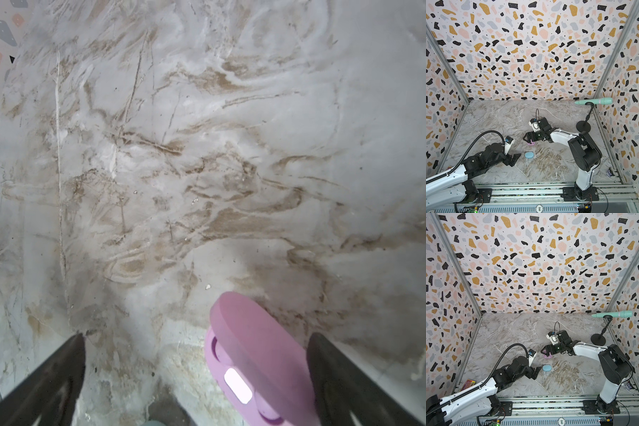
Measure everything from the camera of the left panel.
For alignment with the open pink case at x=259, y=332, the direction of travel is right.
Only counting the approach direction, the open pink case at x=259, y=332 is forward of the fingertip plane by 1.0 centimetres.
